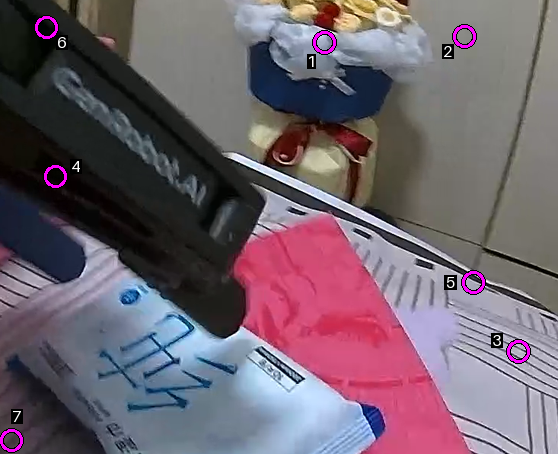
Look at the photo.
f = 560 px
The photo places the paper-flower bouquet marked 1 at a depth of 67.8 centimeters.
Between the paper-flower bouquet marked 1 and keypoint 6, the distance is 64.0 centimeters.
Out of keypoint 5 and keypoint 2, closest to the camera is keypoint 5.
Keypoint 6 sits 7.7 centimeters from the camera.
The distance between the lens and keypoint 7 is 17.6 centimeters.
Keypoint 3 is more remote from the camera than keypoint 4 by 23.2 centimeters.
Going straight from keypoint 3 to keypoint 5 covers 10.8 centimeters.
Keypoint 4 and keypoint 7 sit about 13.3 centimeters from each other.
